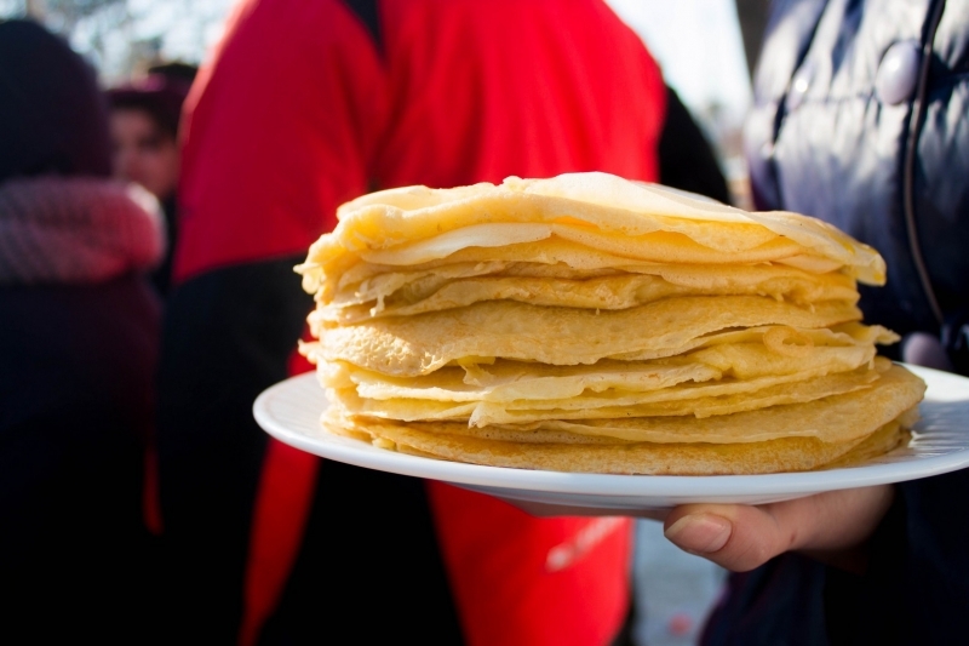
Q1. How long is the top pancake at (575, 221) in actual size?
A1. 18.5 cm.

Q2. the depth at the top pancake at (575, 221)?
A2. 32.6 cm.

